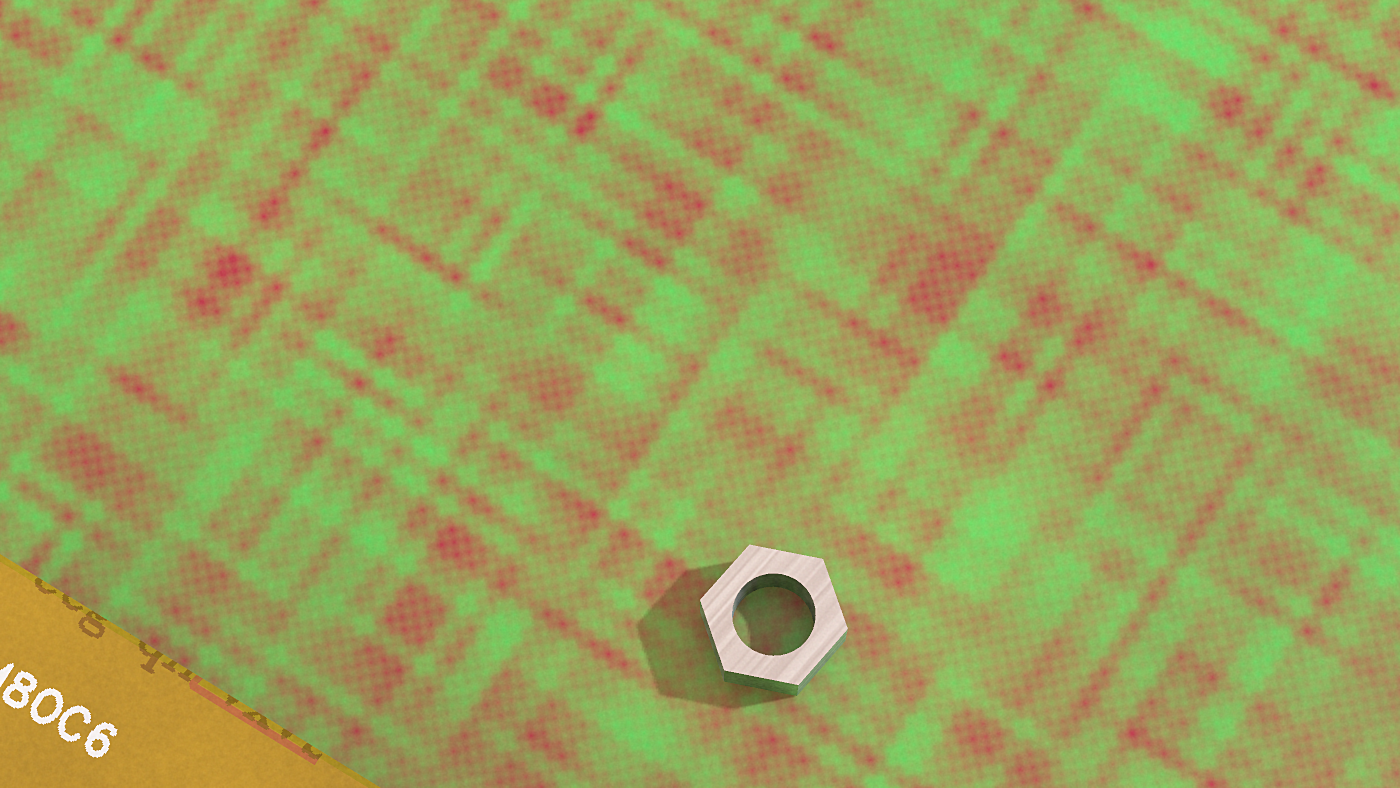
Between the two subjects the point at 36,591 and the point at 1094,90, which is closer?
the point at 36,591

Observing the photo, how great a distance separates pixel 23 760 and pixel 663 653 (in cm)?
8.3

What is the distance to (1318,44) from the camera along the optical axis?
449 millimetres

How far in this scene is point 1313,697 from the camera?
427 mm

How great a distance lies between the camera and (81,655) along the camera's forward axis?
0.39 meters

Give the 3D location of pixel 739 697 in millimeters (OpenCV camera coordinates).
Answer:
(5, 38, 428)

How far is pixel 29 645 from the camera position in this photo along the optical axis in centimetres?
39.2

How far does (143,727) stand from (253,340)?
0.219 feet

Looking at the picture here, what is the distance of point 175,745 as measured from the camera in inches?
15.34

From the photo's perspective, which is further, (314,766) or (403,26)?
(403,26)

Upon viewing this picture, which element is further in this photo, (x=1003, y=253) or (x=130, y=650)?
(x=1003, y=253)

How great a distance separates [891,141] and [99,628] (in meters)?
0.12

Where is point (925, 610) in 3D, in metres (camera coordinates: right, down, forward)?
(0.028, 0.027, 0.430)

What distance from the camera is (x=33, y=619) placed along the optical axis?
393mm

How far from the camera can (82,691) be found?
39.1cm

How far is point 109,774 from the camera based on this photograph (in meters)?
0.39

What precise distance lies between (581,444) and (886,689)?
0.05 meters
